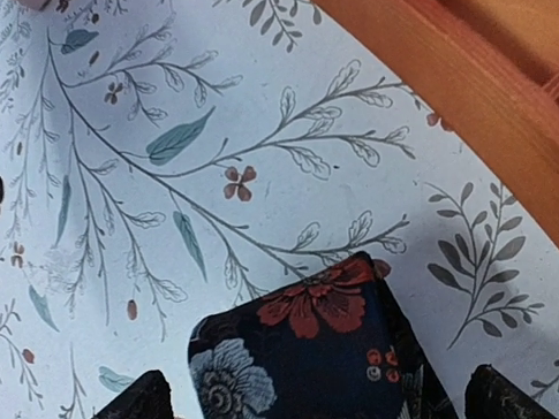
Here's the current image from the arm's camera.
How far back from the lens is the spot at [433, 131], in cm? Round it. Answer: 12 cm
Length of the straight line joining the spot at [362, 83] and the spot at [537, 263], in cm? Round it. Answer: 9 cm
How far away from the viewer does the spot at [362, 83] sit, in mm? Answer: 133 mm
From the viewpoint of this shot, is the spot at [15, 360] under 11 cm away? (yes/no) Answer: no
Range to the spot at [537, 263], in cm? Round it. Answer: 10 cm
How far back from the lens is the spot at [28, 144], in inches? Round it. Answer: 8 in
